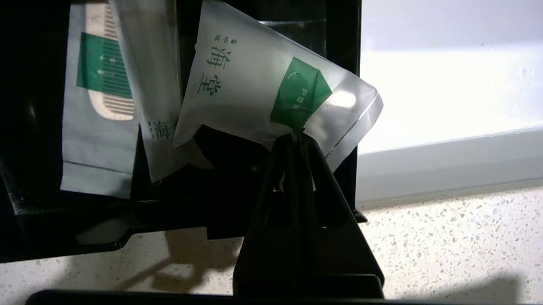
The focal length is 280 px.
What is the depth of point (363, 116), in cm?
13.3
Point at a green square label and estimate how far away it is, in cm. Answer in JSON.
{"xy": [100, 66], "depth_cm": 14.4}
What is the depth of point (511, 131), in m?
0.349
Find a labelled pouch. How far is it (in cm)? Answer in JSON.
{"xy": [268, 90], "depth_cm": 12.5}
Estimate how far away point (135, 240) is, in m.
0.196
